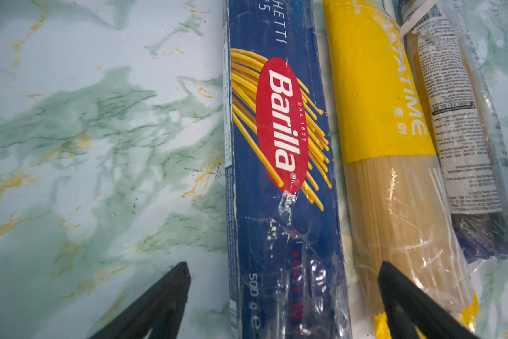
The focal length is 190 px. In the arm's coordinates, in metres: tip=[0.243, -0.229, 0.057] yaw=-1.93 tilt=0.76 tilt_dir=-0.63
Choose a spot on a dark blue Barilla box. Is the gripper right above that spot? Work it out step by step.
Dark blue Barilla box: at (279, 168)
Spot straight below the gripper: (279, 270)
Error right in the picture ≈ 0.000 m
Error up in the picture ≈ 0.049 m
Picture right, in the arm's axes = (cos(yaw), sin(yaw)) = (cos(-1.93), sin(-1.93)) = (-0.352, -0.936)
Picture up, in the arm's axes = (-sin(yaw), cos(yaw)) = (0.936, -0.352)
Move = error right * picture right + error up * picture up = 0.000 * (-0.352, -0.936) + 0.049 * (0.936, -0.352) = (0.046, -0.017) m
Goal = tip + move = (0.243, -0.229) + (0.046, -0.017) = (0.289, -0.246) m
Distance to move = sqrt(0.046^2 + (-0.017)^2) = 0.049 m
Lined up (within 0.02 m)? 0.049 >= 0.02, so no
